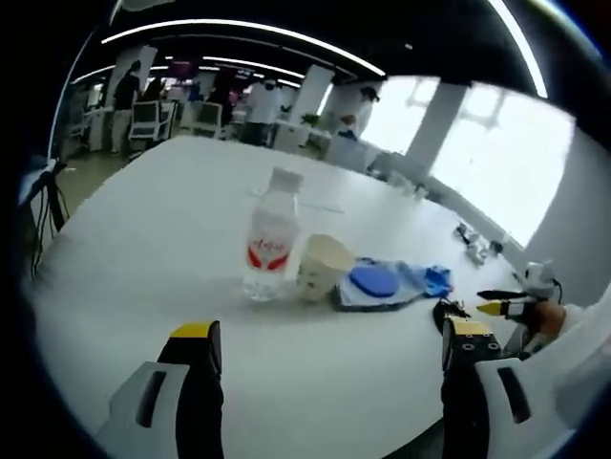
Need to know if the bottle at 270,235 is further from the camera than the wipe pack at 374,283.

no

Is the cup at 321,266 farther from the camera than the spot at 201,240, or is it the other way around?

spot at 201,240

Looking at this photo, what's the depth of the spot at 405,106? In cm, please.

301.8

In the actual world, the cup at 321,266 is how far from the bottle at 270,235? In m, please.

0.078

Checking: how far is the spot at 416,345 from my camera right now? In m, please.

0.278

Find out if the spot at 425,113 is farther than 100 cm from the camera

yes

